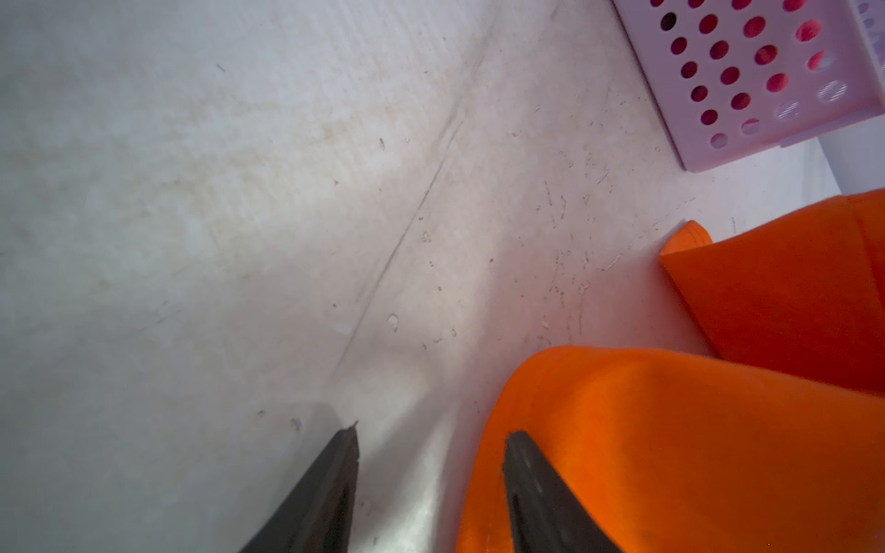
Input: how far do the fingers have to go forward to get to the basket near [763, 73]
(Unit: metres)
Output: around 0.129 metres
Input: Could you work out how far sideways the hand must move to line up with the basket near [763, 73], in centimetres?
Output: 17.5 centimetres right
